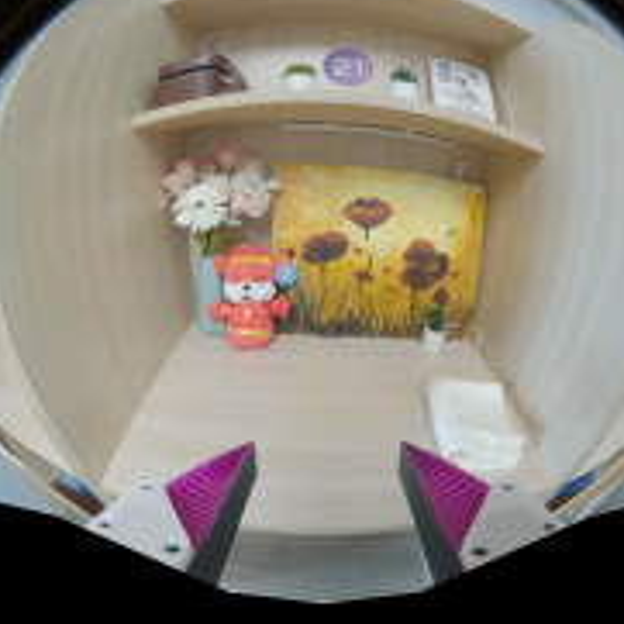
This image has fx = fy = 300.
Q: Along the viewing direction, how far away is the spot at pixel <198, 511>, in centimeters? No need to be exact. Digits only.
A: 8
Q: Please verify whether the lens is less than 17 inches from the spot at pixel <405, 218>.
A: no
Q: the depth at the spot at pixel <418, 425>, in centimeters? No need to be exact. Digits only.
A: 46
